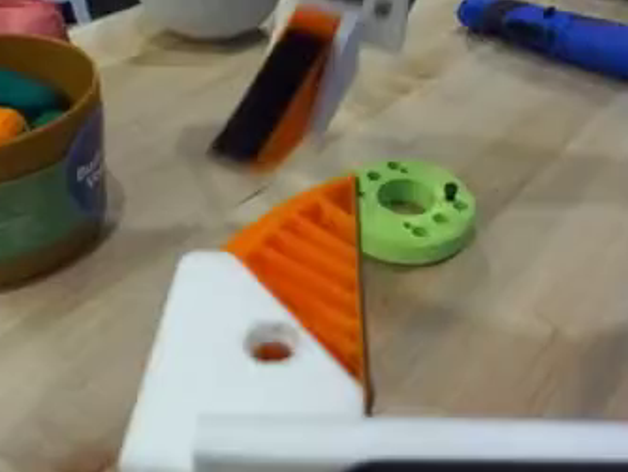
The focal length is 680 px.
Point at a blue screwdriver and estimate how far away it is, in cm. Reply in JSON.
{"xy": [619, 49], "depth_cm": 60.1}
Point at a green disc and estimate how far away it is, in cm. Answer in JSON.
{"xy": [414, 200], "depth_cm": 45.5}
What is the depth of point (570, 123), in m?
0.559
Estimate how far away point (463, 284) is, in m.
0.404
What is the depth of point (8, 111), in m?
0.369
